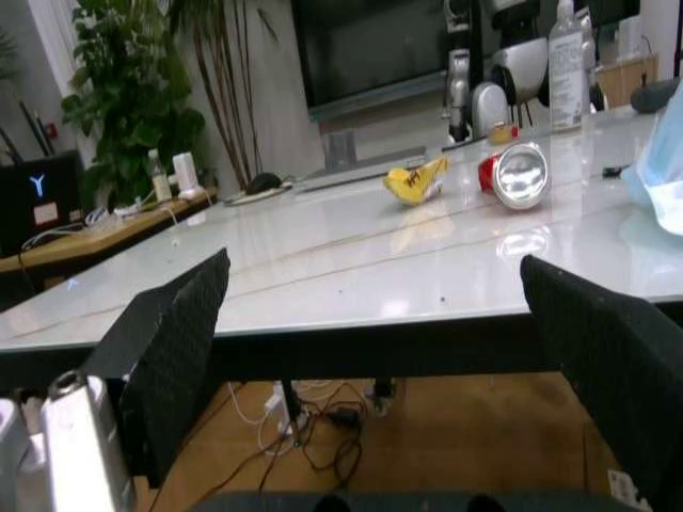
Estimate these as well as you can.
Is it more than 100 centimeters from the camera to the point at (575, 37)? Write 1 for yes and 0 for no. 0
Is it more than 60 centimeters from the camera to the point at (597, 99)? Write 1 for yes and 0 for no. 1
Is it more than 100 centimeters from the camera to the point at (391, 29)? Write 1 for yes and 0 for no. 1
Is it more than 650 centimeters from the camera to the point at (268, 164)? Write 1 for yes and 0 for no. 0
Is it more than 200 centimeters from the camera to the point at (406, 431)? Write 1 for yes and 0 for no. 0
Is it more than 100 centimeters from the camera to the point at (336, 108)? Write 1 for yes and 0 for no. 1
